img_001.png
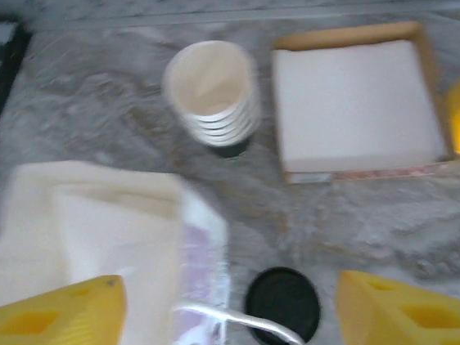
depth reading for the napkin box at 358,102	45.4 centimetres
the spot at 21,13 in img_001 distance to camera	60.2 centimetres
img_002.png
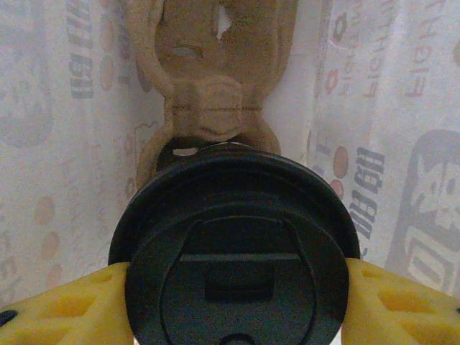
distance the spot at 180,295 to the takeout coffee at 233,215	2.6 centimetres
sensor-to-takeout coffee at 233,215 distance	6.8 centimetres
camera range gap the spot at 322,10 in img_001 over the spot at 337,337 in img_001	15.8 centimetres
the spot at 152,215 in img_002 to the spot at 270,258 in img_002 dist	3.4 centimetres
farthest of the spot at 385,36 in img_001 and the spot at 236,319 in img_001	The spot at 385,36 in img_001
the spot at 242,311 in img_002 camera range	7.4 centimetres
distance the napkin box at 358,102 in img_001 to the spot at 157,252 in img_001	38.1 centimetres
